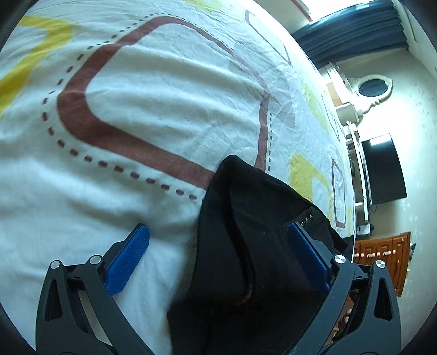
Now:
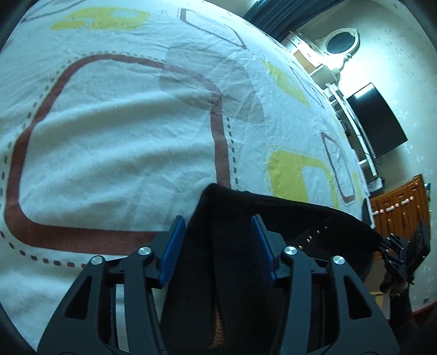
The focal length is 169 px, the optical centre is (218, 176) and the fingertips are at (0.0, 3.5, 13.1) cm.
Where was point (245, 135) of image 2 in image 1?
[280, 131]
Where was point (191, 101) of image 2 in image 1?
[249, 89]
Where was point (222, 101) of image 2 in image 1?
[269, 99]
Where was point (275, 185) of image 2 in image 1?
[293, 178]
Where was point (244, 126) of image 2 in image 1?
[281, 124]
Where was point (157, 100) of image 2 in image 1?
[228, 77]
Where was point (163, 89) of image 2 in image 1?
[231, 71]
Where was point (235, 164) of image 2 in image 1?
[270, 148]
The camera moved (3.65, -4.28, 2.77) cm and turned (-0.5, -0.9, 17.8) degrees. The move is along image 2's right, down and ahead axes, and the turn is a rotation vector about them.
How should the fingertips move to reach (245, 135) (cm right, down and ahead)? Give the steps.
Same point in image 1: (280, 131)
Lens distortion: too large to triangulate
Depth by eye ~ 20.0 cm
Right of the camera ~ 3.3 cm
Down from the camera ~ -5.1 cm
Offset = (right, down, depth) - fingertips = (3.3, -5.1, 20.0) - (0.0, 3.5, 13.1) = (3.3, -8.6, 6.9) cm
If I closed now, would that point be between the fingertips? no
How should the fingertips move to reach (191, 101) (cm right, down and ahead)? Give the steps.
Same point in image 1: (249, 89)
Lens distortion: too large to triangulate
Depth by eye ~ 17.3 cm
Right of the camera ~ -3.0 cm
Down from the camera ~ -8.3 cm
Offset = (right, down, depth) - fingertips = (-3.0, -8.3, 17.3) - (0.0, 3.5, 13.1) = (-3.0, -11.8, 4.2) cm
If I closed now, would that point be between the fingertips? no
